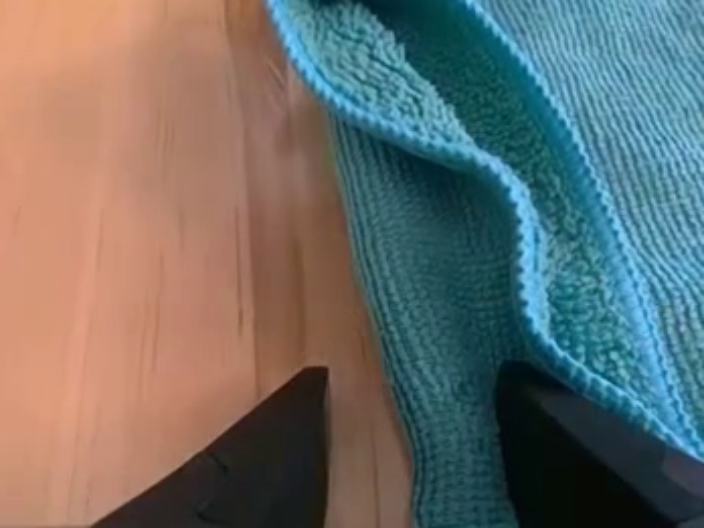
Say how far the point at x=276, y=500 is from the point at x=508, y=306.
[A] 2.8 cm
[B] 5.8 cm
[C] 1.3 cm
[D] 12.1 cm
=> B
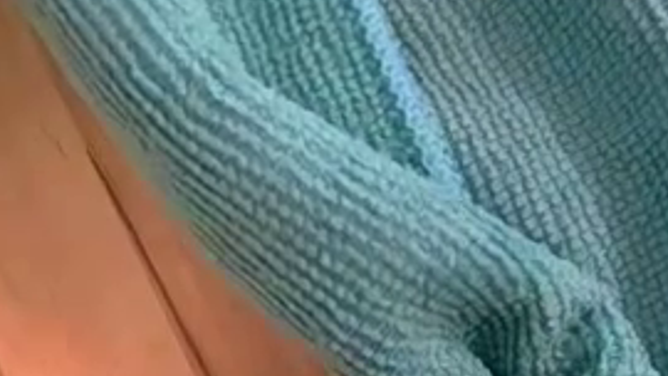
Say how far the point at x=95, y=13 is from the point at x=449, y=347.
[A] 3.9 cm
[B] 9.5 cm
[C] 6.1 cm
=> C
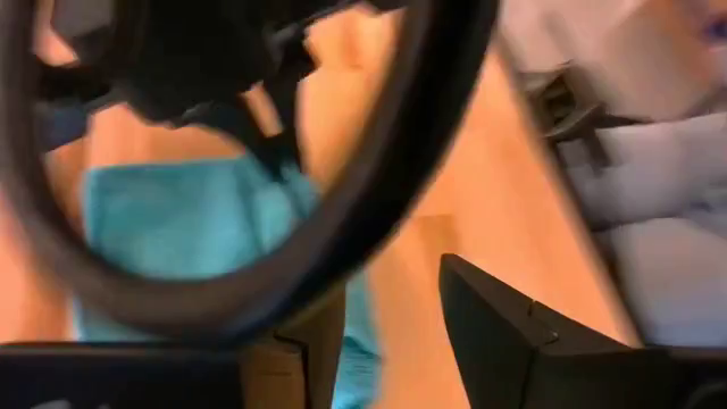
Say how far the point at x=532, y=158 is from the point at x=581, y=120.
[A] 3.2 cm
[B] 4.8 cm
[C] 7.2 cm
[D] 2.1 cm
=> B
